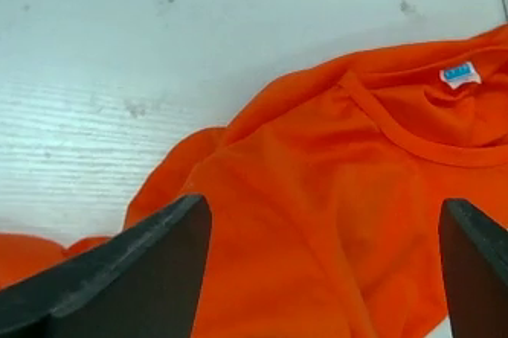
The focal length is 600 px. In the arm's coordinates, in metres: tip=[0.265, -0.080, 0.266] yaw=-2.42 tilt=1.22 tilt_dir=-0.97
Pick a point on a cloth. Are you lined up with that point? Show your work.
Cloth: pixel (327, 180)
Where the gripper would land if lowered vertically: (217, 275)
Error right in the image ≈ 0.061 m
Error up in the image ≈ 0.059 m
Image right, in the arm's axes = (cos(yaw), sin(yaw)) = (cos(-2.42), sin(-2.42)) = (-0.751, -0.661)
Image up, in the arm's axes = (-sin(yaw), cos(yaw)) = (0.661, -0.751)
Move = error right × image right + error up × image up = 0.061 × (-0.751, -0.661) + 0.059 × (0.661, -0.751) = (-0.007, -0.085) m
Target = tip + move = (0.265, -0.080) + (-0.007, -0.085) = (0.258, -0.165) m
Length of the move = √((-0.007)² + (-0.085)²) = 0.085 m
Lined up (within 0.02 m)? 0.085 ≥ 0.02, so no
